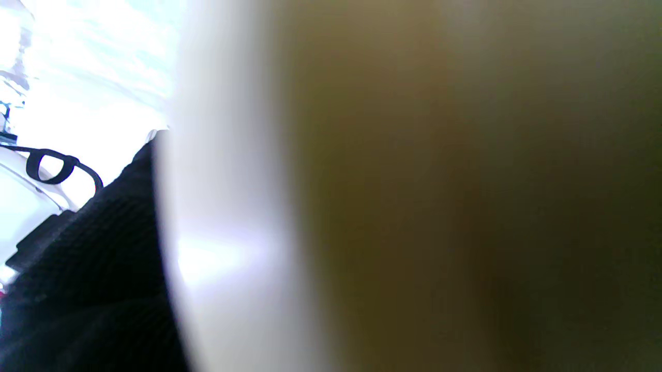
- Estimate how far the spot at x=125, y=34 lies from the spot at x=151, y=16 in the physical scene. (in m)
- 0.040 m
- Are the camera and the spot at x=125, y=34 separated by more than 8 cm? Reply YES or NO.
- YES
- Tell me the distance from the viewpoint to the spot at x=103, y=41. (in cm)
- 19.5 cm
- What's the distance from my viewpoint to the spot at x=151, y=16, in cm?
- 16.0 cm
